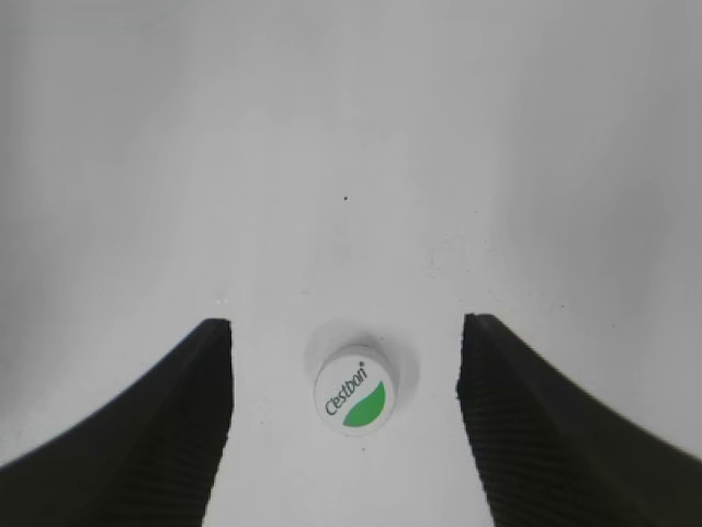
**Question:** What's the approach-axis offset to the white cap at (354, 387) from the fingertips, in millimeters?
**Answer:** 58 millimetres

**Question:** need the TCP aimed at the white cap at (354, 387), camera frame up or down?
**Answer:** down

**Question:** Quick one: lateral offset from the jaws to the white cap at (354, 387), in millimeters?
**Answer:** right 3 millimetres

